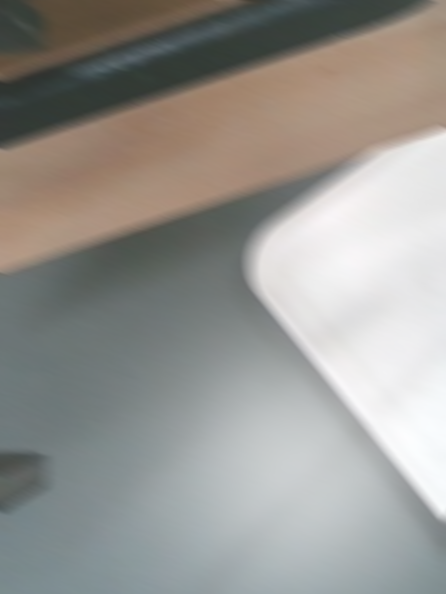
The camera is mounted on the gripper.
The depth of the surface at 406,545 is 33 cm.
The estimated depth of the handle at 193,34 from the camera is 14 cm.
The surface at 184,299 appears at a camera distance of 42 cm.
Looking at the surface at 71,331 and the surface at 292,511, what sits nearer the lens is the surface at 292,511.
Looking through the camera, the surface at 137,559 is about 36 cm away.
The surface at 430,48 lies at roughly 21 cm from the camera.
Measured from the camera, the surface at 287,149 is 23 cm away.
